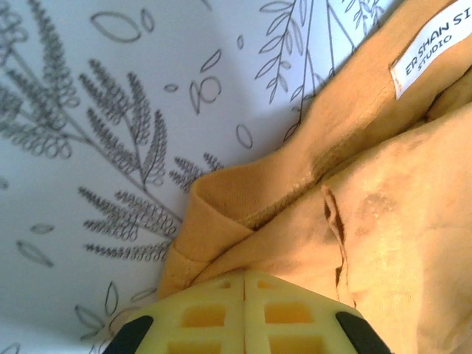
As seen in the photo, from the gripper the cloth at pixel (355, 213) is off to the right.
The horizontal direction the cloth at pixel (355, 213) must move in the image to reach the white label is right.
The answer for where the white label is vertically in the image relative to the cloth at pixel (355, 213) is up.
